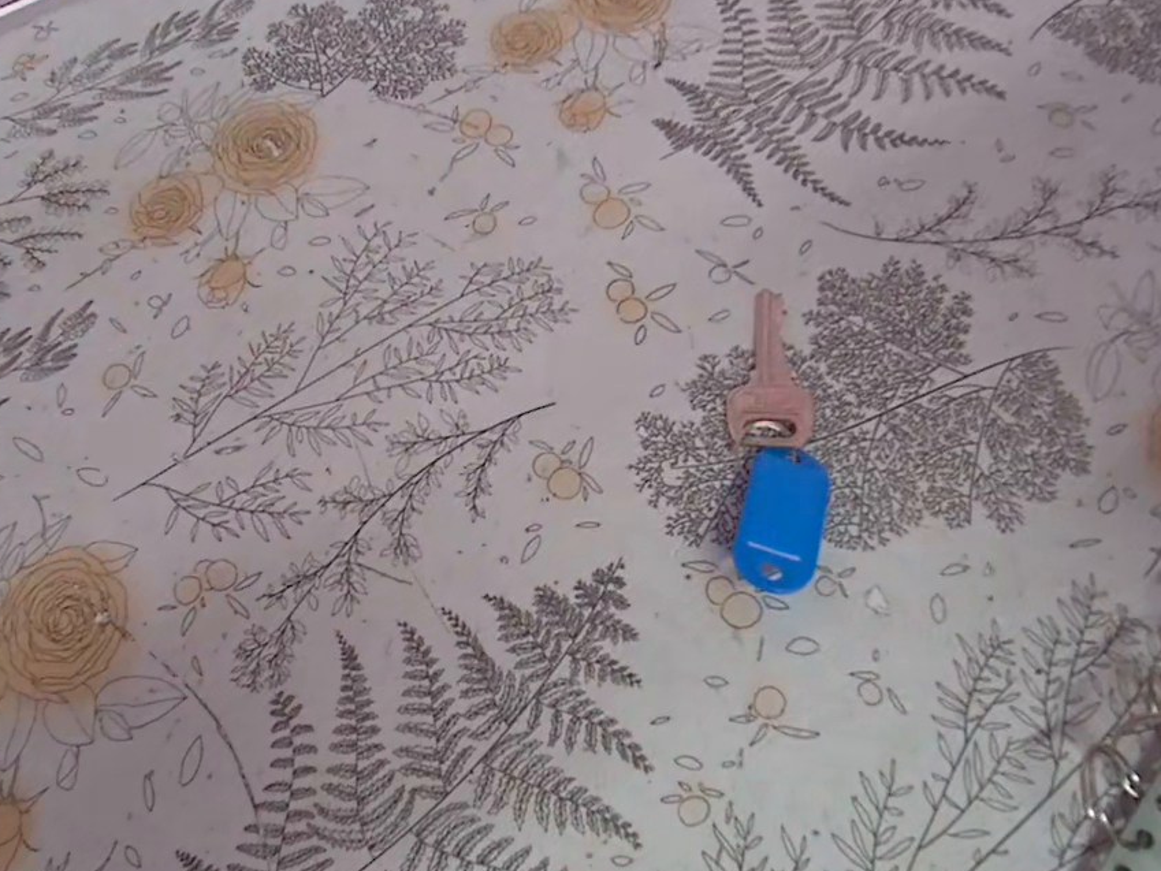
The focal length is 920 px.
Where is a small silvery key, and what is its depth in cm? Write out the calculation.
Location: (770, 406)
Endpoints: (773, 292), (784, 593)
Size in the image = sqrt((784 - 773)^2 + (593 - 292)^2) = 301 px
True size ≈ 9.4 cm
Distance from the camera = focal length * true size / size in the image = 920 * 9.4 / 301 = 28.7 cm
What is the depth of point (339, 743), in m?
0.251
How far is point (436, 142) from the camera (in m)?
0.332
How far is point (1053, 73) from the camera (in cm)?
32.2
